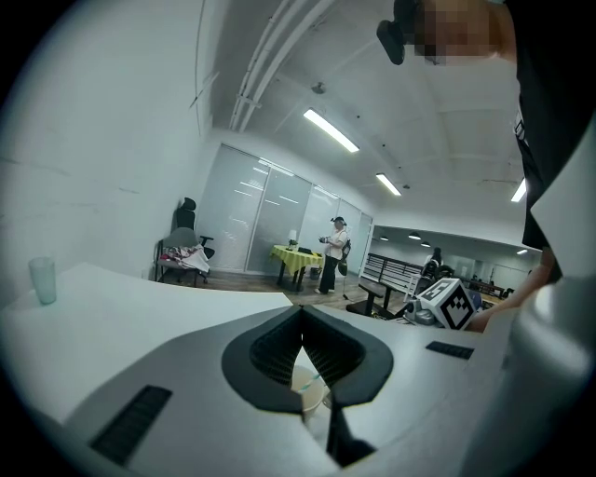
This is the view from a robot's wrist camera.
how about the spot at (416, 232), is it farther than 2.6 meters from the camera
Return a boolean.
true

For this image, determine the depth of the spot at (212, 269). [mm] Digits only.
2322

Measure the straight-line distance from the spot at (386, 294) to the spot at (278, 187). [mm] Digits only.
2563

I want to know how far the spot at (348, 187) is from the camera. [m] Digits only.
3.817

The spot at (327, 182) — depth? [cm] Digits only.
337.7

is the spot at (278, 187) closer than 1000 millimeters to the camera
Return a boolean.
false

